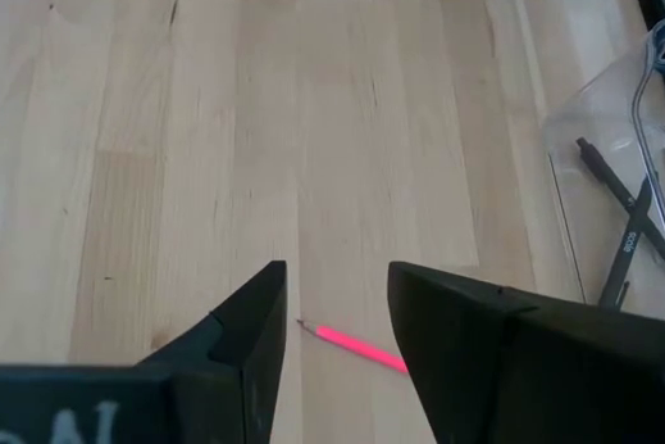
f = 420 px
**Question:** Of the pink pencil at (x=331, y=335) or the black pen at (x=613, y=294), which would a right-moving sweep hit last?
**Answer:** The black pen.

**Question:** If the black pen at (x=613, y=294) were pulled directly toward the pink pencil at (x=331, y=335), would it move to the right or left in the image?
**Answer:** Left.

